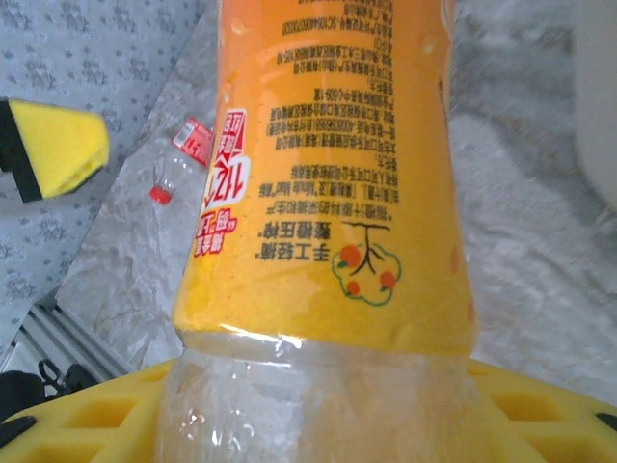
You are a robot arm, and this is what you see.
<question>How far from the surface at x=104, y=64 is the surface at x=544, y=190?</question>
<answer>~73.4 cm</answer>
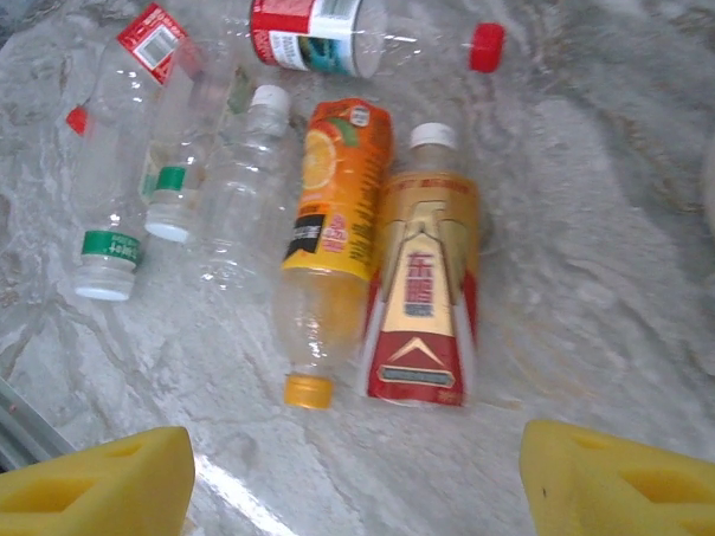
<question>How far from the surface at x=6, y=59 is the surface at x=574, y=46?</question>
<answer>~58.3 cm</answer>
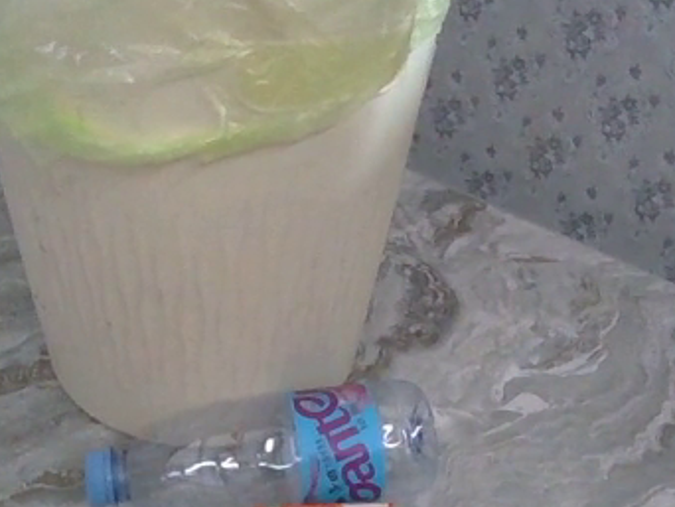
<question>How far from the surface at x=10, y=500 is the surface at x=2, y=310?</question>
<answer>~17.1 cm</answer>
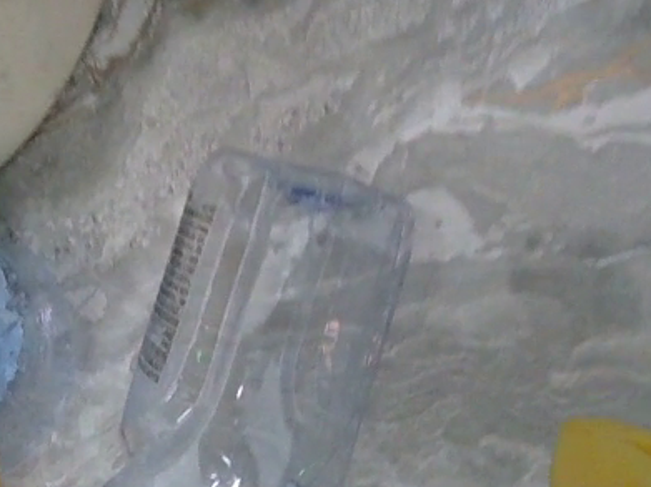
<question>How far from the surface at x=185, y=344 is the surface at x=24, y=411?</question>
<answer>~11.1 cm</answer>
